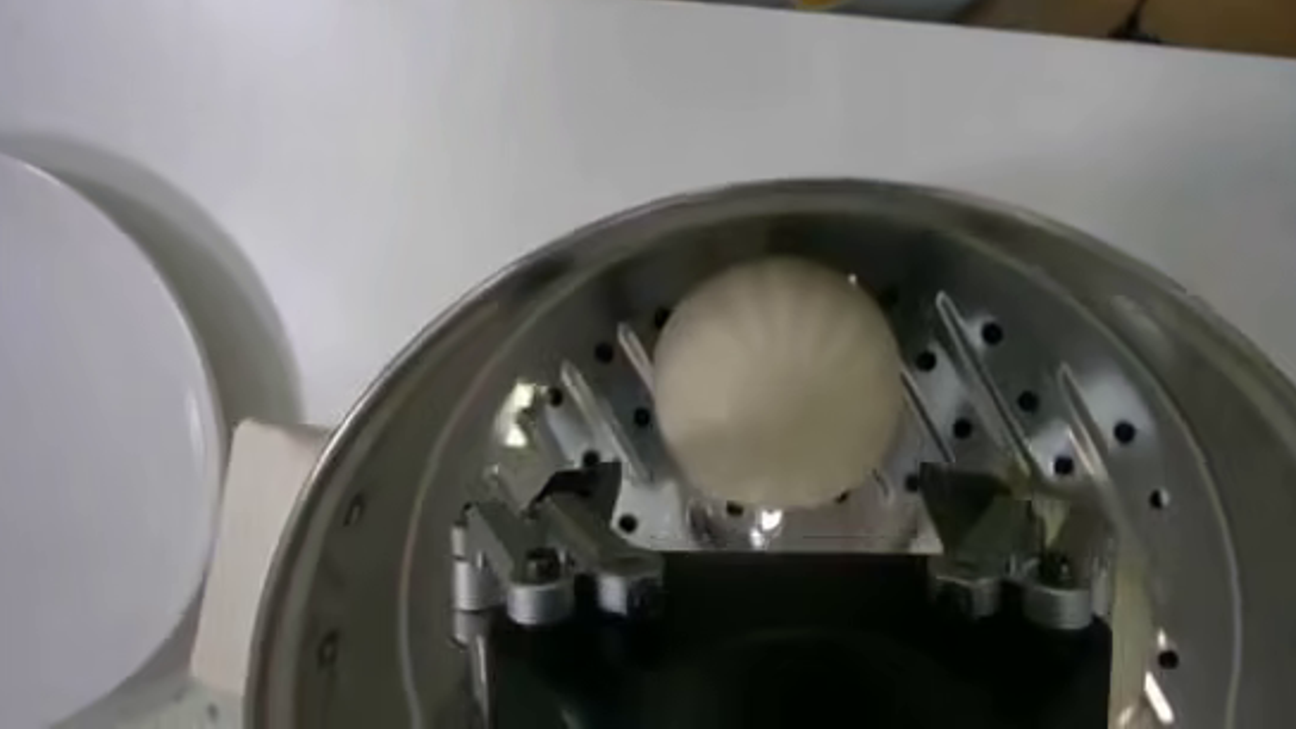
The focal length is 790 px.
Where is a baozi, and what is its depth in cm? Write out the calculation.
Location: (770, 375)
Edges: (737, 264), (818, 508)
Apparent span = √((818 - 737)² + (508 - 264)²) = 257 px
Real span ≈ 7.5 cm
Depth = focal length · real span / apparent span = 790 · 7.5 / 257 = 23.1 cm
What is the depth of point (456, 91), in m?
0.41
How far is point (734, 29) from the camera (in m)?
0.40
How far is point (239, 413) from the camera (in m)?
0.42
